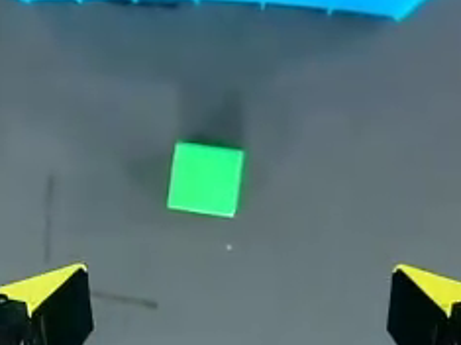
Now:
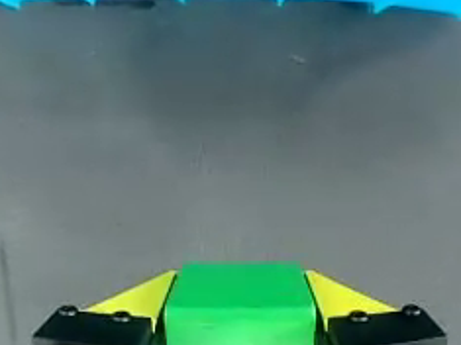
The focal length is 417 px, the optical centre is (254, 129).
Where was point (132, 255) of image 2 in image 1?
[151, 184]
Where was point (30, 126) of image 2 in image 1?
[84, 88]
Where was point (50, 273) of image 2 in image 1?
[86, 199]
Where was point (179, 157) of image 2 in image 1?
[190, 112]
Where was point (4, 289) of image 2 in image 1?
[47, 214]
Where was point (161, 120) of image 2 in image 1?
[180, 86]
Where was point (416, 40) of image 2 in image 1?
[363, 36]
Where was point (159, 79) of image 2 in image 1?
[180, 58]
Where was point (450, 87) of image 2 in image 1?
[388, 70]
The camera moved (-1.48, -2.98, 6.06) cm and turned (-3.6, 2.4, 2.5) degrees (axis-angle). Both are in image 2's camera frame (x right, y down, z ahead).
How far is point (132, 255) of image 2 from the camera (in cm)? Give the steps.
In image 1: (151, 184)
Lens distortion: too large to triangulate
Estimated depth ≈ 14.7 cm
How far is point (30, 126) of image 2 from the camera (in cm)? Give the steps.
In image 1: (84, 88)
Lens distortion: too large to triangulate
Estimated depth ≈ 14.6 cm
